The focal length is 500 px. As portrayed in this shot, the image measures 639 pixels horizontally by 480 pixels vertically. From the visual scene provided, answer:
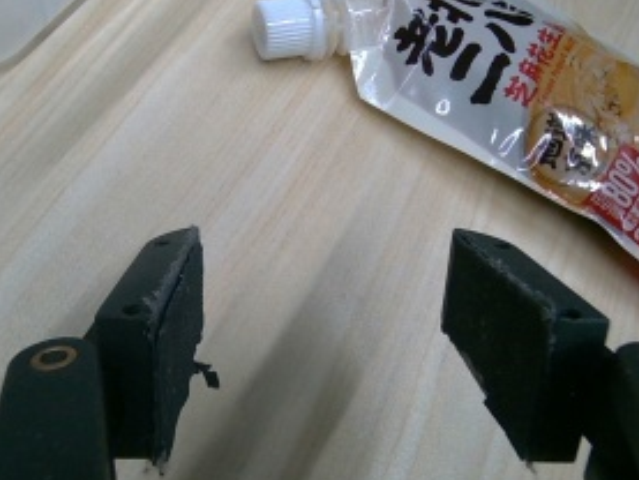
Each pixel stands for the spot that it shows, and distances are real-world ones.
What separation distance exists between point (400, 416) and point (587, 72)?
122mm

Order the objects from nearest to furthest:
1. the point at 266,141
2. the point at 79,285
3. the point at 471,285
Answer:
the point at 471,285, the point at 79,285, the point at 266,141

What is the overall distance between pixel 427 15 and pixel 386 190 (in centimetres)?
5.7

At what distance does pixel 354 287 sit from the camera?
140 millimetres

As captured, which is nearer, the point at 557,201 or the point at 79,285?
the point at 79,285

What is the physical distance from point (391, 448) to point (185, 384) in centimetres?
6.5

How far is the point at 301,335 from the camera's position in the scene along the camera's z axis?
0.131m

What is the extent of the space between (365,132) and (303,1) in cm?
4.4

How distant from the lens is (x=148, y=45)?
0.151 metres

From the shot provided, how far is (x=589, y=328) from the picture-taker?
64 mm

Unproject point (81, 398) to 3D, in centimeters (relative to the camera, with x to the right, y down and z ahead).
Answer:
(-2.8, 1.9, 5.7)

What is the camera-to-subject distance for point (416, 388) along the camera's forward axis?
0.134 meters

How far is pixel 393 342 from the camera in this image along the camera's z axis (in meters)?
0.137

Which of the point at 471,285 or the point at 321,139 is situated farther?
the point at 321,139

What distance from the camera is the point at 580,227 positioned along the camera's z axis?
16.7 cm

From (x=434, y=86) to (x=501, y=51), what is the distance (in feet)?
0.077

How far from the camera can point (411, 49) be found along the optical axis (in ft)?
0.514

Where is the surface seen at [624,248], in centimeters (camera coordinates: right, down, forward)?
(9.1, 0.2, 15.6)

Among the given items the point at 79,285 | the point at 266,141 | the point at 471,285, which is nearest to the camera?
the point at 471,285

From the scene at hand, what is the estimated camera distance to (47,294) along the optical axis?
118 millimetres

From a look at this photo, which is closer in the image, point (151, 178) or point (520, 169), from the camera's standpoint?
point (151, 178)

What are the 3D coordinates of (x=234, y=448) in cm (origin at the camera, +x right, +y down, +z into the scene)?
(-2.0, 4.9, 11.7)

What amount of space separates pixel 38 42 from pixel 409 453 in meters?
0.154
